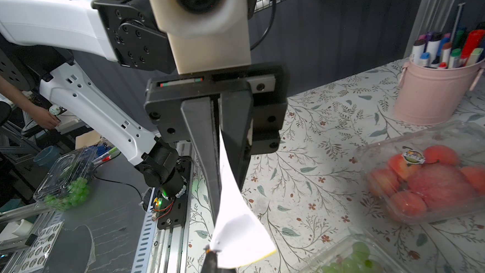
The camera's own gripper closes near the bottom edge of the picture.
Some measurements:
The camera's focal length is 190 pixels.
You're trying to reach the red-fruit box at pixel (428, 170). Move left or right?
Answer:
Should be right.
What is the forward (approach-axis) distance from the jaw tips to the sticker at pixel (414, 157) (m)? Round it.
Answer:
Something like 0.19 metres.
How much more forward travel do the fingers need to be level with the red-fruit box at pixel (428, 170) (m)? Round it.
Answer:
Something like 0.17 metres.
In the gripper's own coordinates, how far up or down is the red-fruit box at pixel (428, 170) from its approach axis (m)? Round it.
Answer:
Move the gripper 0.05 metres down.
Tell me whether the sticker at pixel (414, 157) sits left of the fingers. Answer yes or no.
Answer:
no
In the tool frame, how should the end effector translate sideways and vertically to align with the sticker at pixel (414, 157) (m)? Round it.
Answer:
The gripper should go 0.29 metres right and 0.04 metres down.
